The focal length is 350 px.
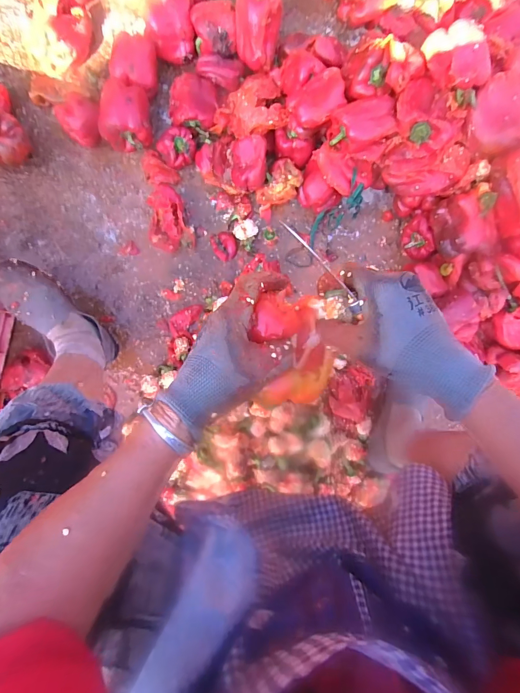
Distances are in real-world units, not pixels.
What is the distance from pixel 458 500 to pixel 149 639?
1.114 feet

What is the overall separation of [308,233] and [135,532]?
0.626 m

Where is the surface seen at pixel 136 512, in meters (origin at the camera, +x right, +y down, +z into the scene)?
(-0.089, 0.119, 0.253)

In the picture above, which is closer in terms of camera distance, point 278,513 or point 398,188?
point 278,513

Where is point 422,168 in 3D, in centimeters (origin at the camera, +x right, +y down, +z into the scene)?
(29.3, -32.0, 63.5)

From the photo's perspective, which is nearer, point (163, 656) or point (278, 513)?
point (163, 656)

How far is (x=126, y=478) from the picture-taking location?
25.0 centimetres

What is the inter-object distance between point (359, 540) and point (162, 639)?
0.861 feet

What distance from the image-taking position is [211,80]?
680mm

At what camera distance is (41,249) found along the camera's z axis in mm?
703

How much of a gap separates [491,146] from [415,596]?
26.55 inches

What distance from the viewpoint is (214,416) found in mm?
278

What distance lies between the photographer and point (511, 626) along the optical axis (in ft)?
0.976

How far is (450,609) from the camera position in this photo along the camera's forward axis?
12.88 inches

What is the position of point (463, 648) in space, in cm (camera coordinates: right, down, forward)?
(17.9, 26.6, 31.1)

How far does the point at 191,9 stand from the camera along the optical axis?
2.116 feet

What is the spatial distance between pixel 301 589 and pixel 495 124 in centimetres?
73.2

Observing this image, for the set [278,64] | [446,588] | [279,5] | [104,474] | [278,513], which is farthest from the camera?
[278,64]

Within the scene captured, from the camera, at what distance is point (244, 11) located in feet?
2.014

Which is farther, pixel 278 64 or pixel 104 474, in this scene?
pixel 278 64

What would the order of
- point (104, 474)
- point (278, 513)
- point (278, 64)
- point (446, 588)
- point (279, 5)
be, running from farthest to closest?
point (278, 64) > point (279, 5) > point (278, 513) > point (446, 588) > point (104, 474)

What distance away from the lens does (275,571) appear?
18.81 inches

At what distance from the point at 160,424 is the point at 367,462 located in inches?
22.31
